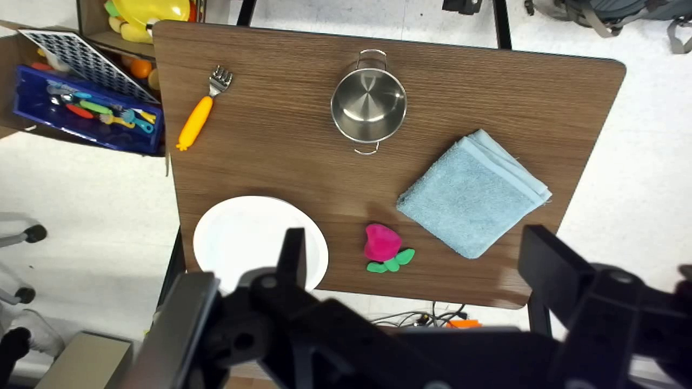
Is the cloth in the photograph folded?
Yes, the cloth is folded.
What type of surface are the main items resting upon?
The main items are resting upon a brown tabletop with a wood-grain pattern.
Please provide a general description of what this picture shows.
The picture shows an overhead view of several household items and a pink and green object arranged on a table, with parts of a black gripper in the foreground and containers of colourful items at the upper left.
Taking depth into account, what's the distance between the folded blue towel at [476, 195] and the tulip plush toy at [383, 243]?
6.6 inches
